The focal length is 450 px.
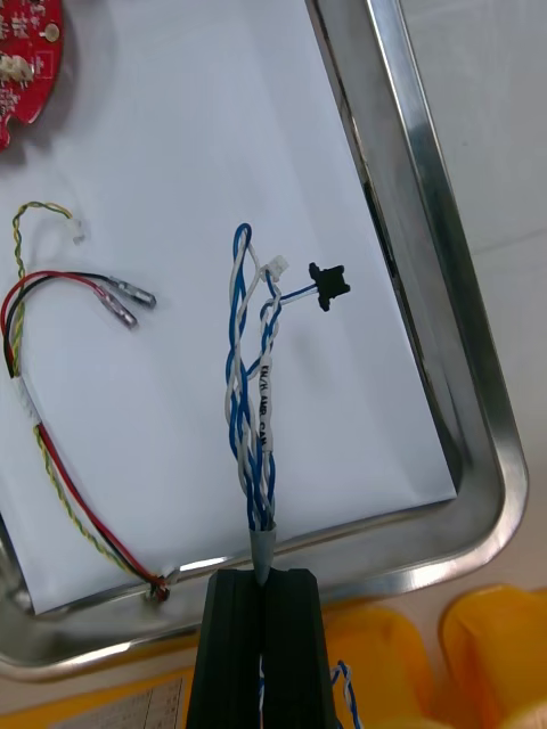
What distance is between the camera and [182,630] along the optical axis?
197mm

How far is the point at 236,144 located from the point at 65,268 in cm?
9.2

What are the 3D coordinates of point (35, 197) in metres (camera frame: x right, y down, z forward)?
(-0.100, -0.073, 0.195)

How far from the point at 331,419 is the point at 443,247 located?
0.283 ft

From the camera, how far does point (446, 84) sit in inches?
7.10

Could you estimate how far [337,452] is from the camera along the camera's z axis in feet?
0.673

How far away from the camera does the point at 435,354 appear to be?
0.619ft

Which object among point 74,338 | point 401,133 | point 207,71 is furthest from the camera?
point 74,338

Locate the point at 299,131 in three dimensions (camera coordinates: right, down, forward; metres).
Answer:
(0.015, -0.096, 0.184)

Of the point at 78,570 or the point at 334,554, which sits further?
the point at 78,570

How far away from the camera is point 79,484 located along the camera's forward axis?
215mm

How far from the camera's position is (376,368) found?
0.650ft

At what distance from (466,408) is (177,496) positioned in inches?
5.31

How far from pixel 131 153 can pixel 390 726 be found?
0.784ft

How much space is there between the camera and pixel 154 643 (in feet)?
0.647

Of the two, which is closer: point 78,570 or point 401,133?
point 401,133

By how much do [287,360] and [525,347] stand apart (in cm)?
10.5

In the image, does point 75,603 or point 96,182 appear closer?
point 96,182

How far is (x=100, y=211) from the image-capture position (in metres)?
0.194

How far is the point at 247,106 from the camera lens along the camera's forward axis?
0.184 metres

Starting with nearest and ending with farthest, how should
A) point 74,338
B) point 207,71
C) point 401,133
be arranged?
point 401,133
point 207,71
point 74,338

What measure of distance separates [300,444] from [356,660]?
9.3 centimetres

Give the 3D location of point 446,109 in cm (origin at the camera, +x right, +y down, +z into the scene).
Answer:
(7.5, -10.4, 18.2)
